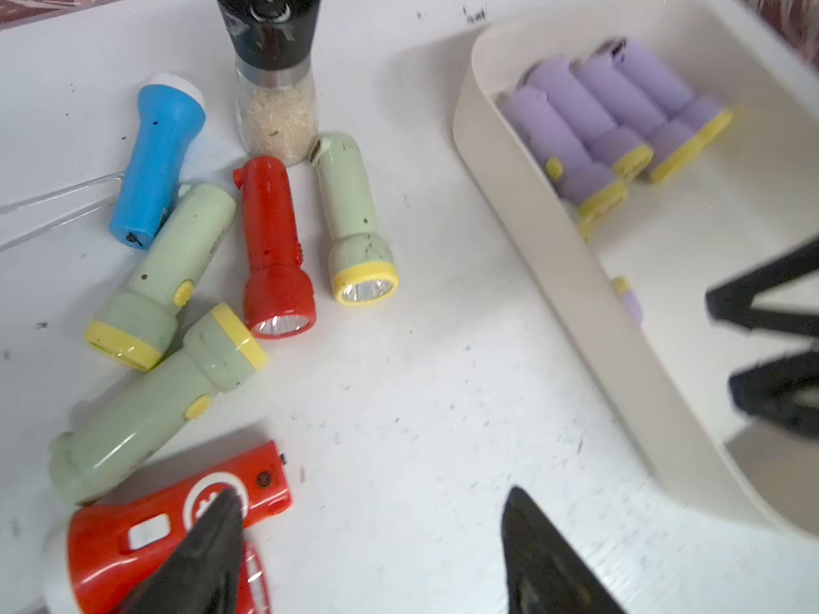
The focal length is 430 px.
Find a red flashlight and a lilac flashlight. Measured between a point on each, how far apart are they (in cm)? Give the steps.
Red flashlight: pixel (279, 302), depth ≈ 26.6 cm
Lilac flashlight: pixel (584, 181), depth ≈ 33.4 cm
Difference across the image ≈ 23.5 cm
Depth difference = 33.4 - 26.6 = 6.8 cm
Distance = sqrt(difference across the image^2 + depth difference^2) = sqrt(23.5^2 + 6.8^2) = 24.5 cm
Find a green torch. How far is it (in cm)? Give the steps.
Location: (98, 455)
Edges: (132, 385), (172, 435)
Size in pixels = sqrt((172 - 132)^2 + (435 - 385)^2) = 64 px
Actual size ≈ 3.5 cm
Depth = focal length * actual size / size in pixels = 430 * 3.5 / 64 = 23.5 cm
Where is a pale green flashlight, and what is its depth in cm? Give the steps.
Location: (361, 267)
Edges: (325, 134), (370, 302)
Size in pixels = sqrt((370 - 325)^2 + (302 - 134)^2) = 174 px
Actual size ≈ 12.3 cm
Depth = focal length * actual size / size in pixels = 430 * 12.3 / 174 = 30.4 cm
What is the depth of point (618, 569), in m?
0.27
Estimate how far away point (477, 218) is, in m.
0.36
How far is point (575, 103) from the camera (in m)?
0.37
